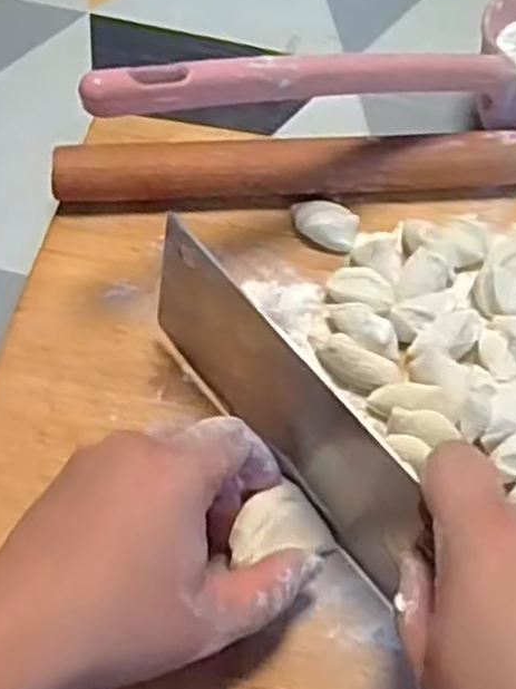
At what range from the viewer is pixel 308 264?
450mm

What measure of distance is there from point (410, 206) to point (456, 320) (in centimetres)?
8.9

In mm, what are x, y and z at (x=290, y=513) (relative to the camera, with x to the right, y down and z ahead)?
(13, 70, 365)

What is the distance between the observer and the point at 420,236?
17.44 inches

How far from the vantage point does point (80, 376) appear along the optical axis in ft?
1.351

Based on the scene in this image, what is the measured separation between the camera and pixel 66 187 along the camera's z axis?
0.446 m

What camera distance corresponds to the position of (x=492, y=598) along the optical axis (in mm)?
248

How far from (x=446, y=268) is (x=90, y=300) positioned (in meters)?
0.183

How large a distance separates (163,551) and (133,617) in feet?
0.075

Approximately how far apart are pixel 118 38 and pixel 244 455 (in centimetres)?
35.9

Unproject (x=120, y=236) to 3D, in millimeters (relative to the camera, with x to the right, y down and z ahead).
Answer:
(-74, -58, 457)

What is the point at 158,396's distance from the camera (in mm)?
409

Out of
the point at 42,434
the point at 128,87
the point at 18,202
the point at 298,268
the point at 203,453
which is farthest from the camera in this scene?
the point at 18,202

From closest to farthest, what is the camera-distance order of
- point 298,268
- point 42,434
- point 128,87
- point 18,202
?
point 128,87, point 42,434, point 298,268, point 18,202

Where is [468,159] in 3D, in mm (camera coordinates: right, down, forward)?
(117, -103, 472)

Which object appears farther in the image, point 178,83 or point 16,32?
point 16,32

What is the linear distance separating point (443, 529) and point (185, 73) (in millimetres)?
211

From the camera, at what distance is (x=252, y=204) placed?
459 mm

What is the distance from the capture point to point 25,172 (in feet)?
1.709

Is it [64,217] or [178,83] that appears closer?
[178,83]

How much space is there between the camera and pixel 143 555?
0.974ft

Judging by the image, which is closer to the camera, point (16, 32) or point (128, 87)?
point (128, 87)

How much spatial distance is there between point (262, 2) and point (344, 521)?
39.0cm
